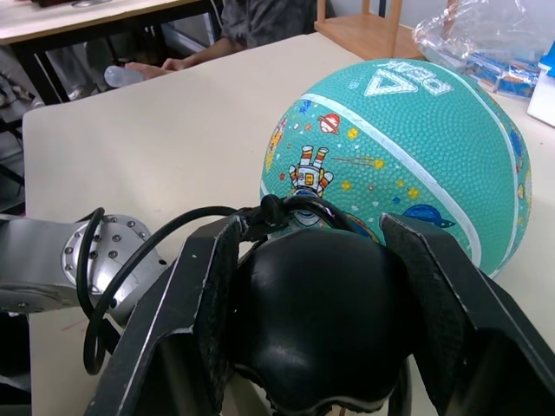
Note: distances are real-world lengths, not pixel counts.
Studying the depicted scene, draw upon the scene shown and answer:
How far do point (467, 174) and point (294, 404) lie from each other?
14.4cm

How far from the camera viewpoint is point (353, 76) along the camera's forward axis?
20.2 cm

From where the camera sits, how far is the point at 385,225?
95 millimetres

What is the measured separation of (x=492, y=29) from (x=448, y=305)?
0.67m

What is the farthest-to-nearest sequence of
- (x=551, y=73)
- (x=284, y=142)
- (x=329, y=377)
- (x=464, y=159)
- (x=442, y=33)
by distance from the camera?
(x=442, y=33) → (x=551, y=73) → (x=284, y=142) → (x=464, y=159) → (x=329, y=377)

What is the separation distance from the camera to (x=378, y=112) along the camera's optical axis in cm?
17.5

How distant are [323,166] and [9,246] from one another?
0.21 metres

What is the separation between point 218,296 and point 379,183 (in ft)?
0.39

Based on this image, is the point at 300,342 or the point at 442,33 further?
the point at 442,33

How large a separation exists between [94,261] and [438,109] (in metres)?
0.23

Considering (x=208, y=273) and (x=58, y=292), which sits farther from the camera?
(x=58, y=292)

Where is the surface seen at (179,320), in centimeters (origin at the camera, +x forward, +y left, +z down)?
(5.8, 1.7, 2.0)

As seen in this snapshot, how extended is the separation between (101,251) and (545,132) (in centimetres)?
51.1

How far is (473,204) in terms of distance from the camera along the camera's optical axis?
164 mm

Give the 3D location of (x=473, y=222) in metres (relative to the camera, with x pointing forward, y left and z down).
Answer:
(0.165, -0.097, 0.008)

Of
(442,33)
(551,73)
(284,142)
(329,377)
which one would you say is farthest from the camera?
(442,33)

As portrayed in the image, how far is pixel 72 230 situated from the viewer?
0.785 ft

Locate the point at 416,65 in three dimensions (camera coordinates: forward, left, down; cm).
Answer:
(19.5, -8.1, -8.2)

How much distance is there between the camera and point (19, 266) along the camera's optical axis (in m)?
0.22

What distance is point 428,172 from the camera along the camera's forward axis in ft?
0.53

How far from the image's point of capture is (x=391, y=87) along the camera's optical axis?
0.18 m

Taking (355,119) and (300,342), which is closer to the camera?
(300,342)

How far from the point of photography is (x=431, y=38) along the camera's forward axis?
602 mm
